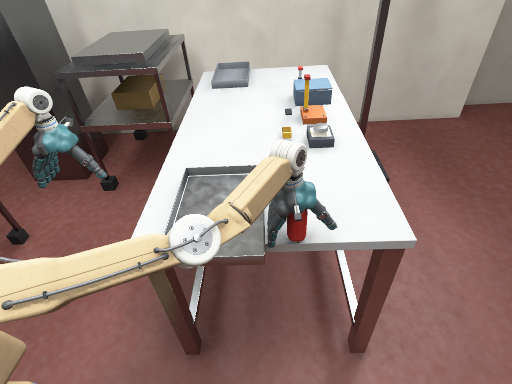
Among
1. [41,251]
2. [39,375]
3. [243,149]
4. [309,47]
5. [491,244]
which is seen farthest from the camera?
[309,47]

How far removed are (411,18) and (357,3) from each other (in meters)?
0.508

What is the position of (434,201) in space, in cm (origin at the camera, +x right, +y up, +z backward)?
(134.1, -7.1, -228.6)

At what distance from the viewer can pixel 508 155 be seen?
2675mm

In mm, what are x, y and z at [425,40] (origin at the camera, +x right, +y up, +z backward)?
(1548, 1384, -2778)

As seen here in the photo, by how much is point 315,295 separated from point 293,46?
2.227 metres

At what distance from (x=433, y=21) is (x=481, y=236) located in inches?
75.57

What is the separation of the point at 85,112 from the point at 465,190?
328.5 centimetres

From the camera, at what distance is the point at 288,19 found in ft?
8.815

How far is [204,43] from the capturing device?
2823 millimetres

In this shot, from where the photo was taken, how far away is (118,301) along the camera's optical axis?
179.6cm

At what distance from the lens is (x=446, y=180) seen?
2.464m

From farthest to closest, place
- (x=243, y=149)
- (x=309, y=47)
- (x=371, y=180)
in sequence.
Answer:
(x=309, y=47) > (x=243, y=149) > (x=371, y=180)

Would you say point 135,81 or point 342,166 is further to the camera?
point 135,81

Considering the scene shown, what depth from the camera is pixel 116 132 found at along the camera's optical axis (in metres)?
3.434

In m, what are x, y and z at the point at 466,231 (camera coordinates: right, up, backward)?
(1.415, -0.266, -2.045)

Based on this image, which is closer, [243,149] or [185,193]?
[185,193]

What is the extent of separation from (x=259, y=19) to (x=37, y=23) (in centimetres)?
172.1

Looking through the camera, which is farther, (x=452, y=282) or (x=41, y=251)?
(x=41, y=251)

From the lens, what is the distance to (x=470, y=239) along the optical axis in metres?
1.991

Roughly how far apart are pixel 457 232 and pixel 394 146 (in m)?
1.106

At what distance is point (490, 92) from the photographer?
337.0cm

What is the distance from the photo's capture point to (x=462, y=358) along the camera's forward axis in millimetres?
1450
